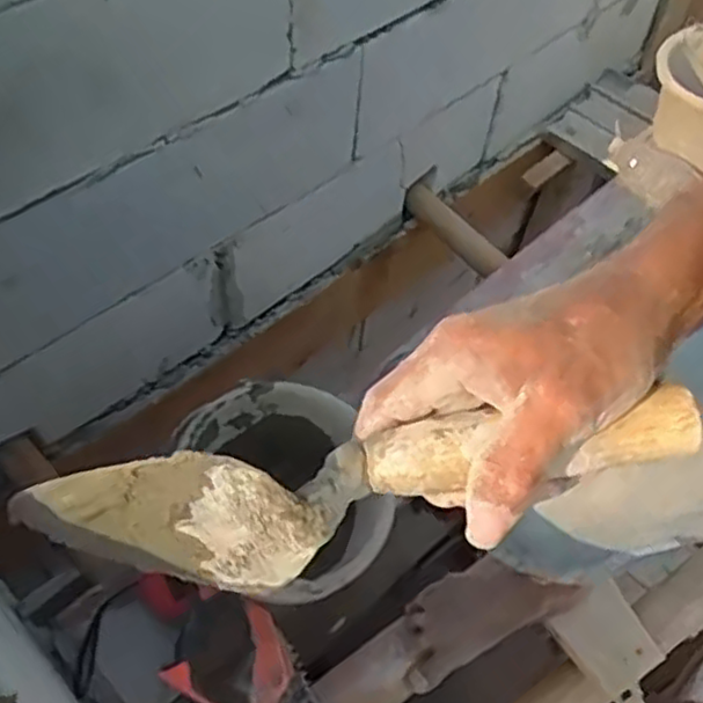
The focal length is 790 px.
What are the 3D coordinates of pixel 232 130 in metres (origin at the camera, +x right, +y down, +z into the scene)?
(-0.143, -0.264, 0.952)

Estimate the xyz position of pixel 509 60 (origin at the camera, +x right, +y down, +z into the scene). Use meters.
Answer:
(0.268, -0.494, 1.353)

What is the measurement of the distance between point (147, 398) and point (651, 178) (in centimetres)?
96.3

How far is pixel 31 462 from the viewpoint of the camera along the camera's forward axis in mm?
1114

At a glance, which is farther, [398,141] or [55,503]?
[398,141]

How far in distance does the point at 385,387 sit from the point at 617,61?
1.656 metres

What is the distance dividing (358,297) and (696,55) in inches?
29.46

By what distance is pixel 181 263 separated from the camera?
1053mm

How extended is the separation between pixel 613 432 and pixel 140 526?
0.190m

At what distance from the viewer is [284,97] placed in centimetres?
98.2

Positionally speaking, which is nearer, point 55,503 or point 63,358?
point 55,503

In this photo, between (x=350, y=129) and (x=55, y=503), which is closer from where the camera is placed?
(x=55, y=503)

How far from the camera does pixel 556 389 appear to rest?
28.5 cm

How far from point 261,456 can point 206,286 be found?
11.49 inches

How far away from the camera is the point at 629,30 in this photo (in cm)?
169.4

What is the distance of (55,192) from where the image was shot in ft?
2.738

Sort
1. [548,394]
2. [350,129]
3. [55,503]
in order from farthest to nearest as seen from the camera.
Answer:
[350,129]
[55,503]
[548,394]

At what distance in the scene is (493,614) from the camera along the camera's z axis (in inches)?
34.97

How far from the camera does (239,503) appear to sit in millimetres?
297

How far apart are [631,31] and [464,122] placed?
23.33 inches

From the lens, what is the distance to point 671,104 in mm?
1449

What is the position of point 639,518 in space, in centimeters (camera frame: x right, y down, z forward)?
(17.9, 10.3, 49.2)

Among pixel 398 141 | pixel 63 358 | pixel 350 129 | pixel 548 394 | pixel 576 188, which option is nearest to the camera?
pixel 548 394
